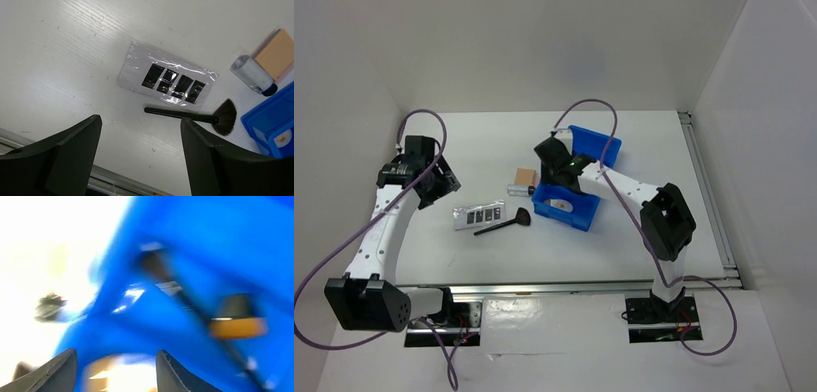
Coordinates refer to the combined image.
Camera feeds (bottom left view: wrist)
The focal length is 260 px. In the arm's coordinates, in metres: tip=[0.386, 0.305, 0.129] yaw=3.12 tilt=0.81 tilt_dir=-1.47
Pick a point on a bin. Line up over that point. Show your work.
Bin: pixel (238, 237)
Going straight down, the gripper lands at: (134, 334)
Offset right in the image ≈ 0.096 m
Offset up in the image ≈ 0.090 m
Image right, in the arm's axes = (cos(yaw), sin(yaw)) = (cos(3.12), sin(3.12)) = (-1.000, 0.022)
Image up, in the arm's axes = (-sin(yaw), cos(yaw)) = (-0.022, -1.000)
Move = offset right × image right + offset up × image up = 0.096 × (-1.000, 0.022) + 0.090 × (-0.022, -1.000) = (-0.098, -0.088) m
Goal = tip + move = (0.386, 0.305) + (-0.098, -0.088) = (0.288, 0.217) m
Distance to move = √((-0.098)² + (-0.088)²) = 0.132 m
Lined up before the move (within 0.02 m)? 0.132 ≥ 0.02, so no
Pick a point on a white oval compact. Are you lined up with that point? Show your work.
White oval compact: pixel (129, 383)
Going straight down, the gripper lands at: (134, 334)
Offset right in the image ≈ -0.001 m
Offset up in the image ≈ -0.042 m
Image right, in the arm's axes = (cos(yaw), sin(yaw)) = (cos(3.12), sin(3.12)) = (-1.000, 0.022)
Image up, in the arm's axes = (-sin(yaw), cos(yaw)) = (-0.022, -1.000)
Move = offset right × image right + offset up × image up = -0.001 × (-1.000, 0.022) + (-0.042) × (-0.022, -1.000) = (0.002, 0.042) m
Goal = tip + move = (0.386, 0.305) + (0.002, 0.042) = (0.388, 0.347) m
Distance to move = √(0.002² + 0.042²) = 0.042 m
Lined up (within 0.02 m)? 0.042 ≥ 0.02, so no
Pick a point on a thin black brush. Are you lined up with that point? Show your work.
Thin black brush: pixel (199, 314)
Going straight down, the gripper lands at: (134, 334)
Offset right in the image ≈ 0.061 m
Offset up in the image ≈ 0.019 m
Image right, in the arm's axes = (cos(yaw), sin(yaw)) = (cos(3.12), sin(3.12)) = (-1.000, 0.022)
Image up, in the arm's axes = (-sin(yaw), cos(yaw)) = (-0.022, -1.000)
Move = offset right × image right + offset up × image up = 0.061 × (-1.000, 0.022) + 0.019 × (-0.022, -1.000) = (-0.061, -0.018) m
Goal = tip + move = (0.386, 0.305) + (-0.061, -0.018) = (0.325, 0.287) m
Distance to move = √((-0.061)² + (-0.018)²) = 0.064 m
Lined up (within 0.02 m)? 0.064 ≥ 0.02, so no
